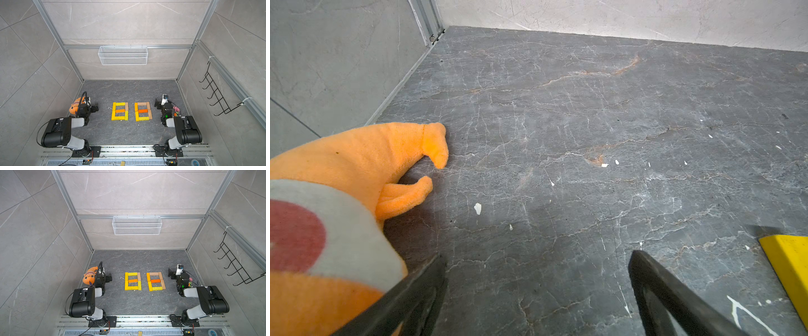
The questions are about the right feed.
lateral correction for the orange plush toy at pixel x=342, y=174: Left.
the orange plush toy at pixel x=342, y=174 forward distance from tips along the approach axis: 4.1 centimeters.
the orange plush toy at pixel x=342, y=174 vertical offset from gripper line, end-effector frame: Up: 2.6 centimeters.
